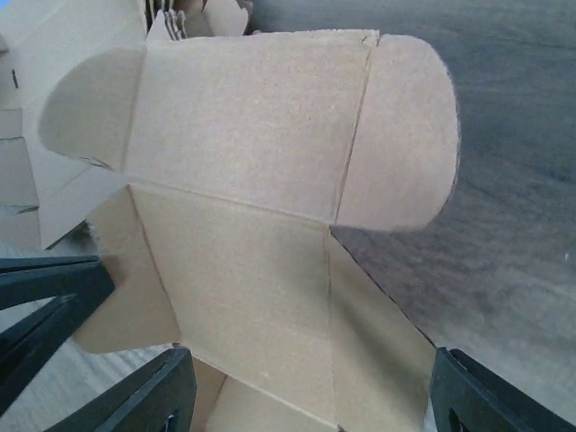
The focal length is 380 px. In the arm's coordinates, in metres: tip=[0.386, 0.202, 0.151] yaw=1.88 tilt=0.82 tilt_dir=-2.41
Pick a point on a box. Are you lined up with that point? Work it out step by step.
Box: at (250, 195)
Spot straight below the gripper: (364, 365)
Offset right in the image ~ -0.026 m
Offset up in the image ~ 0.056 m
Image right, in the arm's axes = (cos(yaw), sin(yaw)) = (cos(1.88), sin(1.88)) = (-0.304, 0.953)
Image up, in the arm's axes = (-sin(yaw), cos(yaw)) = (-0.953, -0.304)
Move = offset right * image right + offset up * image up = -0.026 * (-0.304, 0.953) + 0.056 * (-0.953, -0.304) = (-0.045, -0.042) m
Target = tip + move = (0.386, 0.202) + (-0.045, -0.042) = (0.341, 0.160) m
Distance to move = sqrt((-0.045)**2 + (-0.042)**2) = 0.062 m
Lined up (within 0.02 m)? 0.062 >= 0.02, so no
